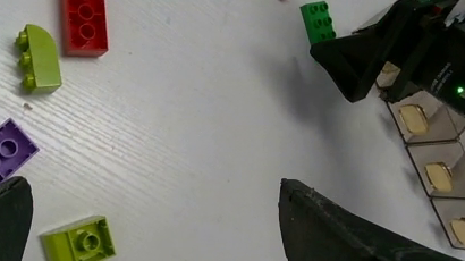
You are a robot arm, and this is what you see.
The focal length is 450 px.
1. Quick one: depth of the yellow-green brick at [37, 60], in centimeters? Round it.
32 centimeters
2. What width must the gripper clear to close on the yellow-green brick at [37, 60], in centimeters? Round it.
3 centimeters
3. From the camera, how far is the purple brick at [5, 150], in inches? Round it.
13 inches
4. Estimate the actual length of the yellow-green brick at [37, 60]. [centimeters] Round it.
5 centimeters
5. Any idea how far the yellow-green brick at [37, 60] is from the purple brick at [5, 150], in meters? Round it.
0.07 meters
